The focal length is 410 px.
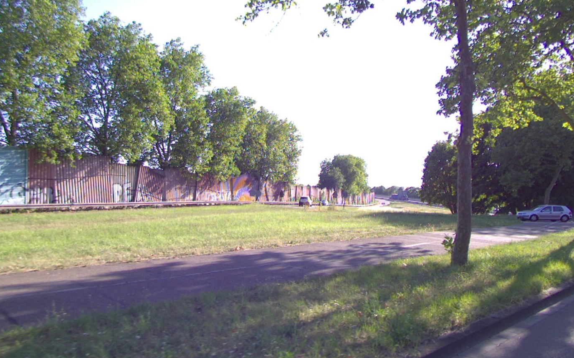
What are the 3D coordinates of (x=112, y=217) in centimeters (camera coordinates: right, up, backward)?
(-1004, -212, -2313)

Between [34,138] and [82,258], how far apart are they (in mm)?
25328

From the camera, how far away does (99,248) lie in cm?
1026

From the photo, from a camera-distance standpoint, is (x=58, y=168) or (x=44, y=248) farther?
(x=58, y=168)

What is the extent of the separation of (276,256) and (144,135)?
3201cm

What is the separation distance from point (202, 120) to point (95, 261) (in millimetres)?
42015

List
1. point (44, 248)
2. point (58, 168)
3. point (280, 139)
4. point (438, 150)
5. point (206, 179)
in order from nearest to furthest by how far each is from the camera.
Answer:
point (44, 248) < point (58, 168) < point (206, 179) < point (280, 139) < point (438, 150)

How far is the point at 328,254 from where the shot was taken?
1069 centimetres

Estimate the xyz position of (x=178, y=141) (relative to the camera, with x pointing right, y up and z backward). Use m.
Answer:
(-13.12, 4.37, -49.57)

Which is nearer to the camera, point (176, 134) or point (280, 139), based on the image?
point (176, 134)

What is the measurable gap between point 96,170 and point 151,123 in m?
7.90

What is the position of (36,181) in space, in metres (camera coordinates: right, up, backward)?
(-19.72, -0.13, -31.33)

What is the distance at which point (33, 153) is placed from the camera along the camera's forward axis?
102 ft

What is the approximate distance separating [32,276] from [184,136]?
41873mm

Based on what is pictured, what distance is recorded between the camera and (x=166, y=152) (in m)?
46.9

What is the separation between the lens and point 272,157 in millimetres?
73662

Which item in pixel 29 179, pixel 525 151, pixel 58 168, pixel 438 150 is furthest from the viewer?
pixel 438 150

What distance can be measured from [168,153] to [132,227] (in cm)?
3346

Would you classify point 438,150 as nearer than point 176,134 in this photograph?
No

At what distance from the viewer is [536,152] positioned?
45107 millimetres

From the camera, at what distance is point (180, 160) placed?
2123 inches

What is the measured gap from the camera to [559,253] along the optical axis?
10150 mm

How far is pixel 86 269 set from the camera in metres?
7.71
